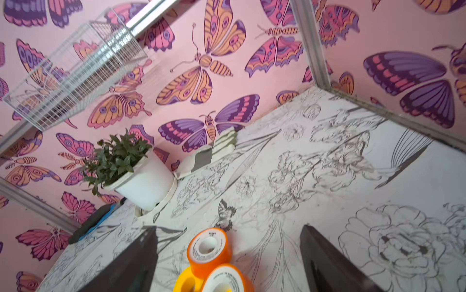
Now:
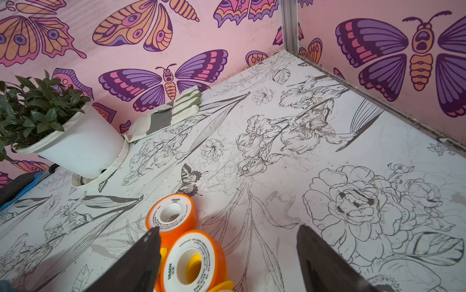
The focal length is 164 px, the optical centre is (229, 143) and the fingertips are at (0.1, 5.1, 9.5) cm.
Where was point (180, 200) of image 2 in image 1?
[216, 234]
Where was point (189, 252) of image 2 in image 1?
[223, 286]
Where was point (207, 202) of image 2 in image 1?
[241, 237]
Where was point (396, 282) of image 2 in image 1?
out of view
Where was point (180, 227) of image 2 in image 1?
[215, 260]
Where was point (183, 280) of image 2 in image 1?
out of view
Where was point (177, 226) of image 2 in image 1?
[212, 258]
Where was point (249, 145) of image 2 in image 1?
[280, 181]
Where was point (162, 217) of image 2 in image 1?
[200, 249]
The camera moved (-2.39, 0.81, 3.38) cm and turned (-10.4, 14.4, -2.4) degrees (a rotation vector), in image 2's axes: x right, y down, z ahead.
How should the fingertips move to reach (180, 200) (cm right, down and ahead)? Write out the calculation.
In image 1: (216, 234)
Lens distortion: small
Corrected for the turn = (216, 234) rotated by (10.4, -14.4, 2.4) degrees = (172, 200)
Shift in x = 172 − 180 = -8 px, too small to triangulate
Depth by eye ≈ 26.8 cm
Right of the camera ≈ -7.9 cm
Down from the camera ≈ 8.7 cm
Offset = (right, down, depth) − fingertips = (-7.9, 8.7, 26.8) − (0.1, 5.1, 9.5) = (-8.0, 3.6, 17.3) cm
If I closed now, would that point be between the fingertips? no
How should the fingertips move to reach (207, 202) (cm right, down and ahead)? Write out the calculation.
In image 1: (241, 237)
Lens distortion: small
Corrected for the turn = (241, 237) rotated by (10.4, -14.4, 2.4) degrees = (197, 201)
Shift in x = 197 − 207 = -10 px
Pixels from centre = 197 − 229 = -32 px
Depth = (focal length × move right − pixels from centre × move ahead) ÷ shift = (164 × (-2.39) − (-32) × 3.38) ÷ (-10) = (-391.96 − (-108.16)) ÷ (-10) = -283.8 ÷ (-10) = 28.4 cm
Right of the camera ≈ -3.7 cm
Down from the camera ≈ 9.5 cm
Offset = (right, down, depth) − fingertips = (-3.7, 9.5, 28.4) − (0.1, 5.1, 9.5) = (-3.8, 4.4, 18.9) cm
If I closed now, would that point be between the fingertips? no
